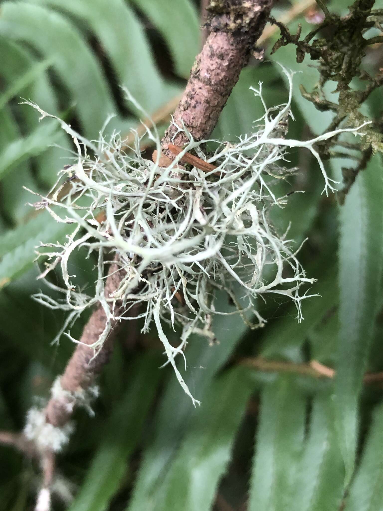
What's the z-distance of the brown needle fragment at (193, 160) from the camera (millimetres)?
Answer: 98 millimetres
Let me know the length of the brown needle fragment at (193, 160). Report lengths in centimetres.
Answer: 1.2 centimetres
